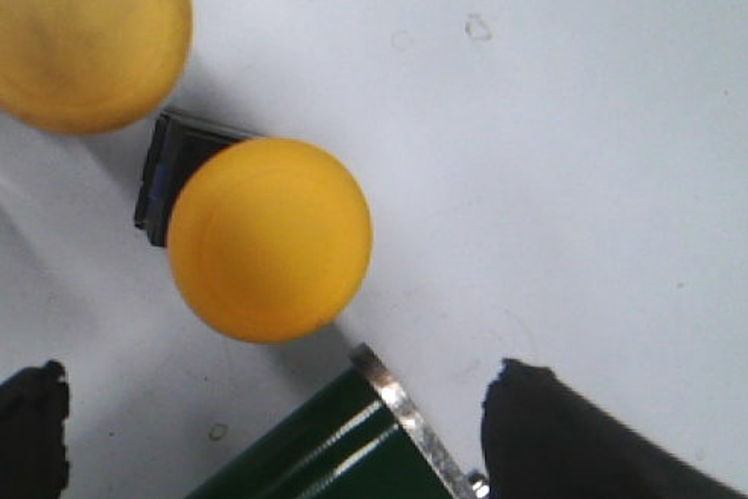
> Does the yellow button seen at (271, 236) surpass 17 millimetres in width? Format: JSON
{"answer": true}
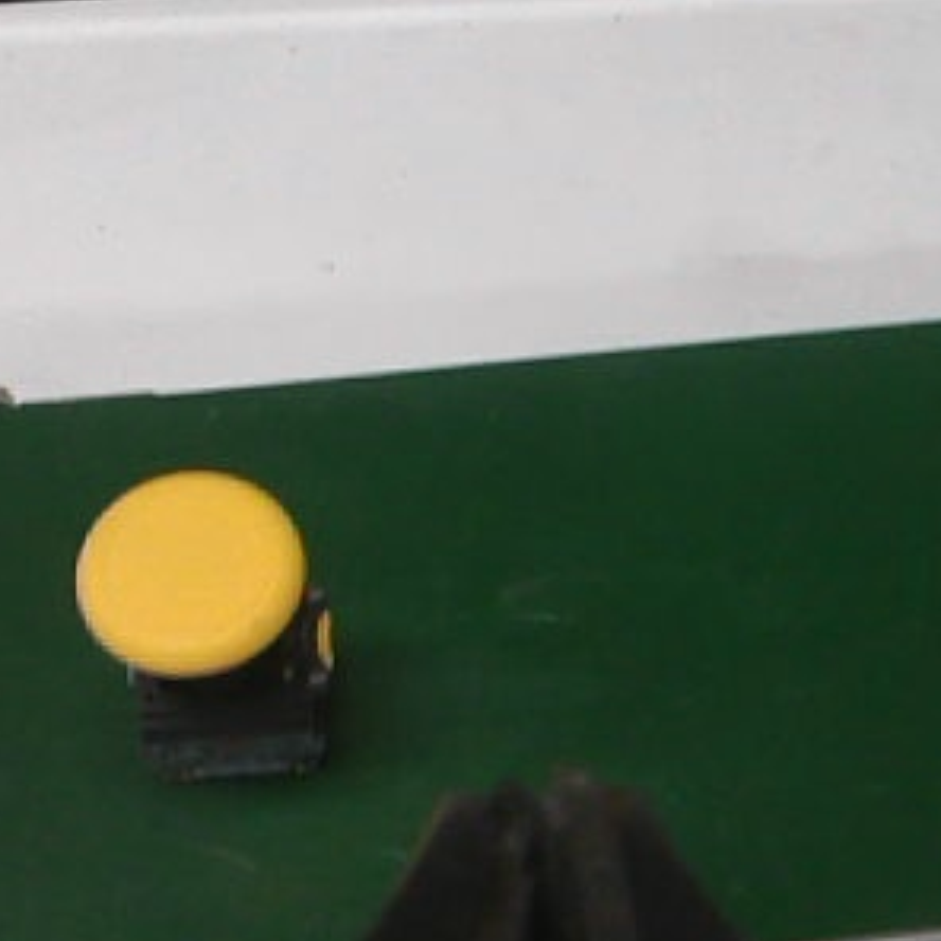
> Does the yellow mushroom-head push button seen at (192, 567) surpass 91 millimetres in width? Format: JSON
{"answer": false}
